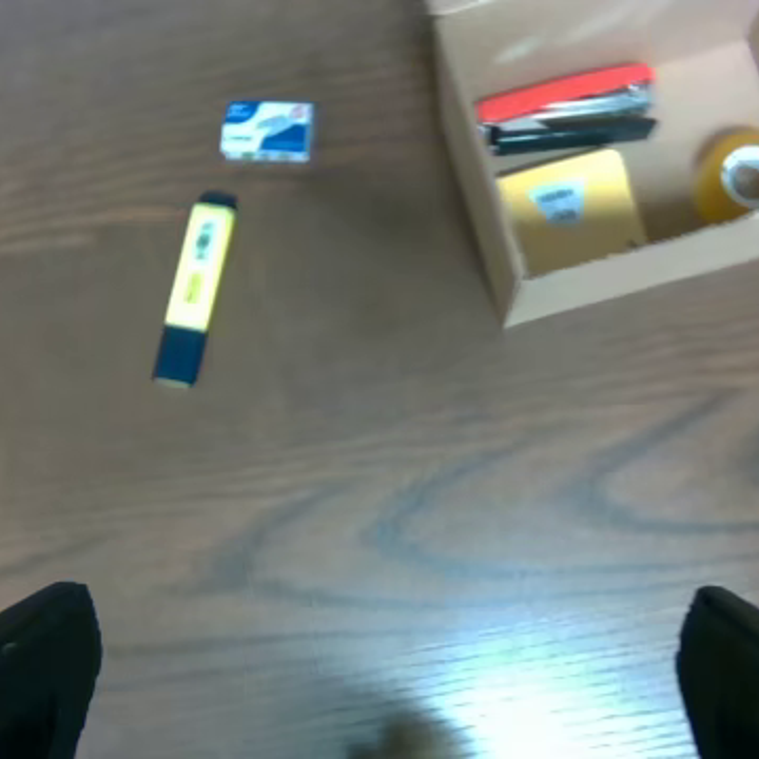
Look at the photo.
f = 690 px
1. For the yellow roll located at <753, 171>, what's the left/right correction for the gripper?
20 centimeters right.
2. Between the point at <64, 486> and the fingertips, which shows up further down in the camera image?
The fingertips.
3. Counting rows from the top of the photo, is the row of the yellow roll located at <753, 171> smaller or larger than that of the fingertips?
Smaller.
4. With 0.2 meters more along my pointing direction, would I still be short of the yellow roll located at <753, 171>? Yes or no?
Yes.
